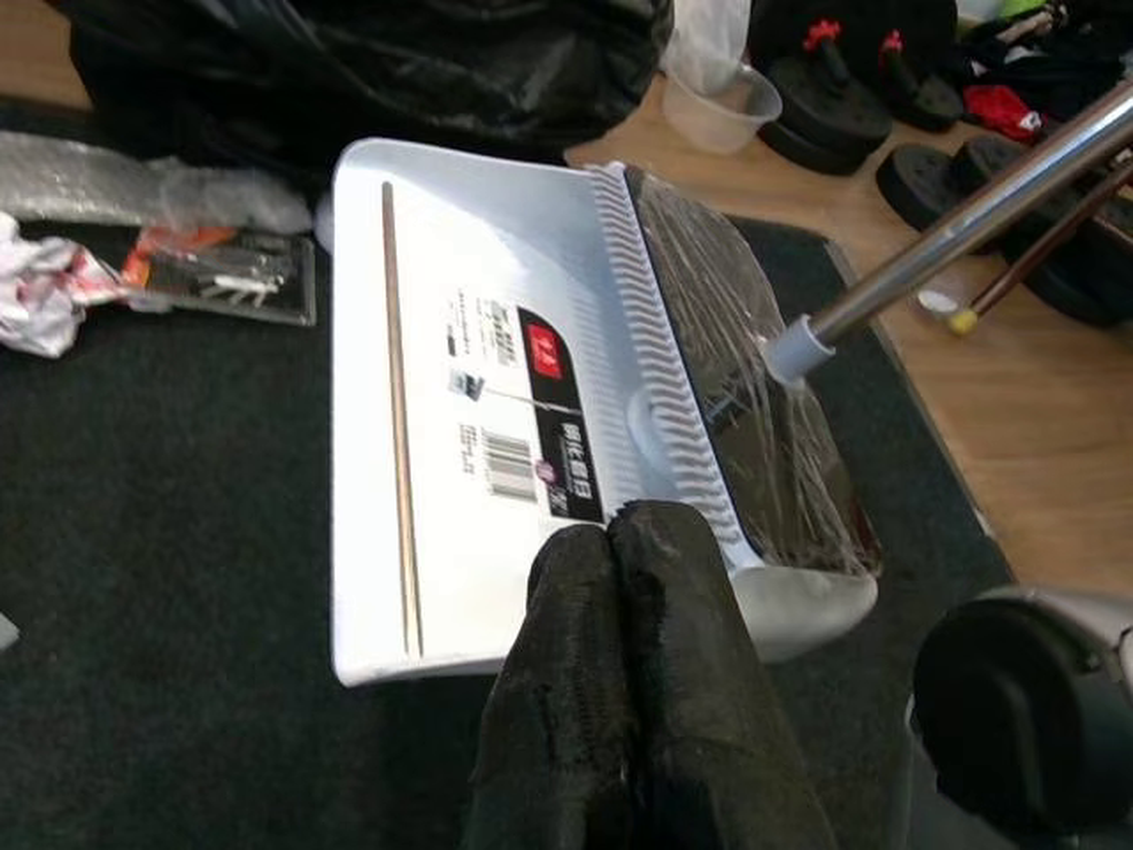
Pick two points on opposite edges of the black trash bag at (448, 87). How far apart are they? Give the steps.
Actual size ≈ 47.2 cm
Edges: (87, 87), (647, 87)
Size in pixels = 647 − 87 = 560 px
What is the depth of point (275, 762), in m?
0.389
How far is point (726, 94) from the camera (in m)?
1.014
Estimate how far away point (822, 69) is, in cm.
102.2
